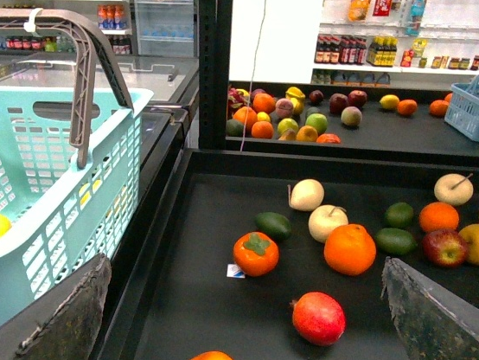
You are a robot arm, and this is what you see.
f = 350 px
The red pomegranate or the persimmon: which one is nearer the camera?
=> The red pomegranate, I think.
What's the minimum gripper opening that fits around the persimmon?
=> Best guess: 3.2 inches.
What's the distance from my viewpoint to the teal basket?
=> It's roughly 21.7 inches from the lens.
